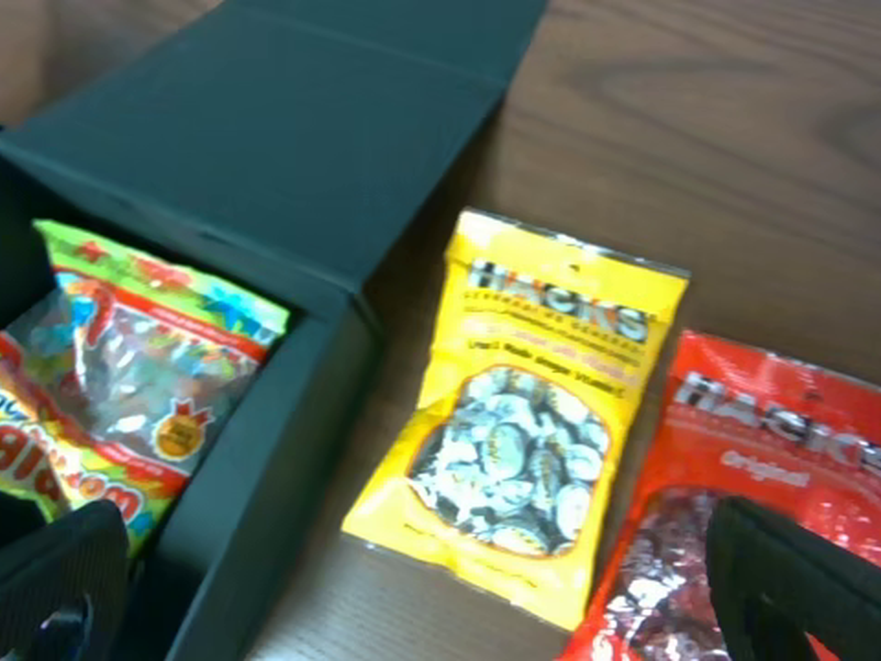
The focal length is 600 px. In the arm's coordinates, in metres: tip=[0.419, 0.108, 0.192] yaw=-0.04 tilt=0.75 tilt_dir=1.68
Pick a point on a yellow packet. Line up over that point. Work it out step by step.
Yellow packet: pixel (483, 498)
Where the gripper would land: (462, 528)
Gap right in the image ~ 0.010 m
Gap up in the image ~ 0.012 m
Image right, in the arm's axes = (cos(yaw), sin(yaw)) = (cos(-0.04), sin(-0.04)) = (0.999, -0.040)
Image up, in the arm's axes = (-sin(yaw), cos(yaw)) = (0.040, 0.999)
Move = gap right * image right + gap up * image up = 0.010 * (0.999, -0.040) + 0.012 * (0.040, 0.999) = (0.010, 0.012) m
Target = tip + move = (0.419, 0.108) + (0.010, 0.012) = (0.429, 0.120) m
Length of the move = sqrt(0.010**2 + 0.012**2) = 0.016 m
Lined up already (within 0.02 m)? 0.016 < 0.02, so yes
